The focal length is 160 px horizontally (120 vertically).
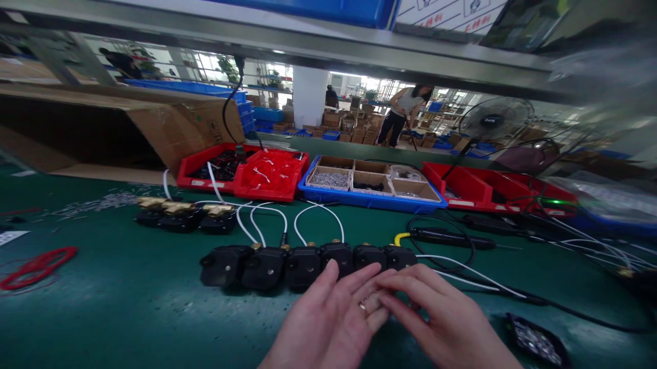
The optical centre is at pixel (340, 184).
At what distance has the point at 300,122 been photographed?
3.299 meters

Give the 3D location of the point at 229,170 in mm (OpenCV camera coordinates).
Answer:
(-336, -58, 488)

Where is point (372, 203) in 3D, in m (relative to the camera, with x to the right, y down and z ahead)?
(0.096, 0.075, 0.476)

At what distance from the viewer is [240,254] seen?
9.92 inches

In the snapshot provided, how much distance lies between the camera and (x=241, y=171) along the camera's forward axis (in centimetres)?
43.6

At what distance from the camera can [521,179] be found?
62.0 cm

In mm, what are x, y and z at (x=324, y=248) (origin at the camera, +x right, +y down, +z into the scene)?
(-28, 149, 283)

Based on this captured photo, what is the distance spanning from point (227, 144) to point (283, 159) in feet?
0.819

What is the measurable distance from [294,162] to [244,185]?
17.2 cm

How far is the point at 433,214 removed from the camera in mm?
496

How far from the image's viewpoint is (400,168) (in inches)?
25.08

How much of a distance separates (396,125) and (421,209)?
8.473 feet

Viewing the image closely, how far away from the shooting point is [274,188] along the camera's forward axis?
1.455 ft

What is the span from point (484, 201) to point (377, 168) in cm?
38.6

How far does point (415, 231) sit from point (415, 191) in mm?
235

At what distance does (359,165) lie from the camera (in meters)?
0.660

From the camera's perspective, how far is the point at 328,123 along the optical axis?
3.451m

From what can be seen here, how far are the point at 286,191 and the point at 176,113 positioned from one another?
37.1cm
